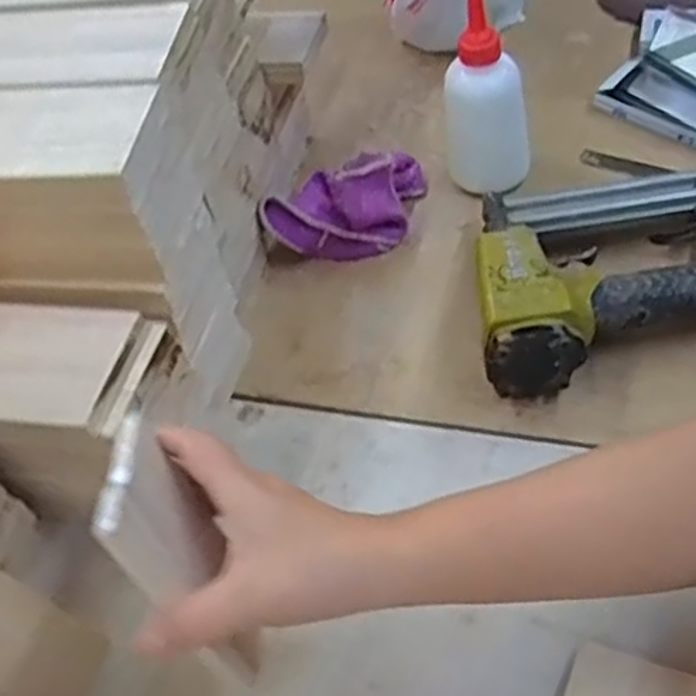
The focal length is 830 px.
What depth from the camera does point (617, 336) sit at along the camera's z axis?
52.8 centimetres

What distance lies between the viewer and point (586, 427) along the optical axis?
49.3 cm

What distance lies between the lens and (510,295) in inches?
19.55

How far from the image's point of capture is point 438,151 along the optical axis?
699 millimetres

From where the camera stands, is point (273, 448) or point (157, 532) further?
point (273, 448)

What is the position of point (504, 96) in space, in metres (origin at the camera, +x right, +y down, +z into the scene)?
(0.112, -0.178, 0.592)

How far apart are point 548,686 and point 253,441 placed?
237 mm

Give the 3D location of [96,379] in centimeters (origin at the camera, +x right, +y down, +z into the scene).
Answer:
(-12.7, 1.7, 44.4)

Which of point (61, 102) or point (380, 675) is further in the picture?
point (61, 102)

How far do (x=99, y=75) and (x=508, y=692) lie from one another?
40.0cm

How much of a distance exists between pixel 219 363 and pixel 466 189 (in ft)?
0.791

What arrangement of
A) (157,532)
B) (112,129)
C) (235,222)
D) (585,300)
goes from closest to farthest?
(157,532)
(112,129)
(585,300)
(235,222)

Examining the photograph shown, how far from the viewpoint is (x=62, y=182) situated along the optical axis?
17.48 inches

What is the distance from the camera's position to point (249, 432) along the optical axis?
54.5 cm

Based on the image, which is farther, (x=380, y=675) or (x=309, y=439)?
(x=309, y=439)

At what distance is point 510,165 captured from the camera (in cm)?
63.1

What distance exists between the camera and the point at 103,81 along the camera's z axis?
0.486m

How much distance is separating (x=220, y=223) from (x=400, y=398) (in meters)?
0.159

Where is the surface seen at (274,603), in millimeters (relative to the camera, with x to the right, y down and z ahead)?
(-29, 103, 335)

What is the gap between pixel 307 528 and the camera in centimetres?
34.7

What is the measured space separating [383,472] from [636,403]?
0.162 metres

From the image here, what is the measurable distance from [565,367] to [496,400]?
0.050 meters

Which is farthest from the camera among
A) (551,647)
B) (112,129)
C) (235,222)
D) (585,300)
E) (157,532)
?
(235,222)
